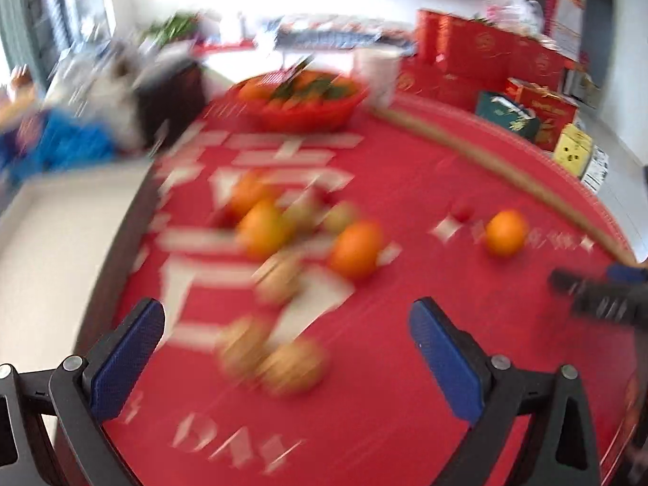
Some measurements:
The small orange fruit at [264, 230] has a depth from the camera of 19 centimeters.
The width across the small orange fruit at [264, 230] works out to 3 centimeters.
